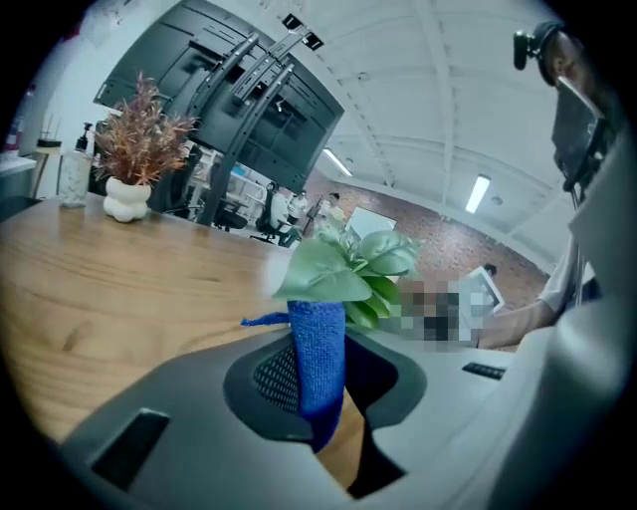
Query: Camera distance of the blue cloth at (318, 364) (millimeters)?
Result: 73 mm, roughly.
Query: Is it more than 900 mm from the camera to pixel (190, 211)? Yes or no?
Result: Yes.
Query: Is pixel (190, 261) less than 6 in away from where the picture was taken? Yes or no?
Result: No.
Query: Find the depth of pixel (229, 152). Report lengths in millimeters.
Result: Its depth is about 457 mm.
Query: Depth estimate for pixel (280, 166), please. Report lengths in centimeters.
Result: Estimated at 69.7 cm.
